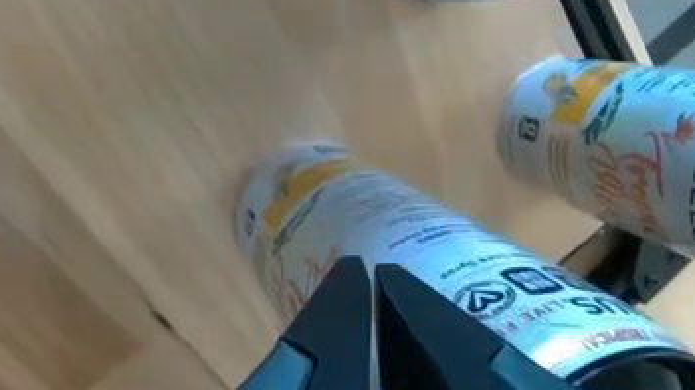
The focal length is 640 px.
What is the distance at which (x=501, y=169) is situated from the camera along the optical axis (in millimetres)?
272

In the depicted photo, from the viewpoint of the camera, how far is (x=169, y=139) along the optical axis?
0.217 metres

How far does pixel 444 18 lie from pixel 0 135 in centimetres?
17.4

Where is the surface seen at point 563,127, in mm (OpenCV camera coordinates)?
(75, -24, 226)

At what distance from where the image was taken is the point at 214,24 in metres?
0.213

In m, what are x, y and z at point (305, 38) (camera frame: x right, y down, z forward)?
(-0.015, -0.055, 0.226)

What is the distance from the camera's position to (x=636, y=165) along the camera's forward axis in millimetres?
197

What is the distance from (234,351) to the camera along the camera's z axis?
24.7cm

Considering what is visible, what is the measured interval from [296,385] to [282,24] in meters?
0.177

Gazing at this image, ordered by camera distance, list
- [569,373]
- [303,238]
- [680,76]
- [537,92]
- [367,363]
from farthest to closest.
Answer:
[537,92] → [680,76] → [303,238] → [569,373] → [367,363]

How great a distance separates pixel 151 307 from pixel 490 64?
175 mm

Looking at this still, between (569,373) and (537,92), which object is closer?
(569,373)

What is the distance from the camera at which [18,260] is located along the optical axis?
25.1 centimetres

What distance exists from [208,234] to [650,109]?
0.496 feet

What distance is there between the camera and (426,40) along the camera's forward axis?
0.244m

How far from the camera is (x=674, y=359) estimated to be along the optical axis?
0.119 metres

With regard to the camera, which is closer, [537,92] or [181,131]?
[181,131]

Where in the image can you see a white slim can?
(432,266)
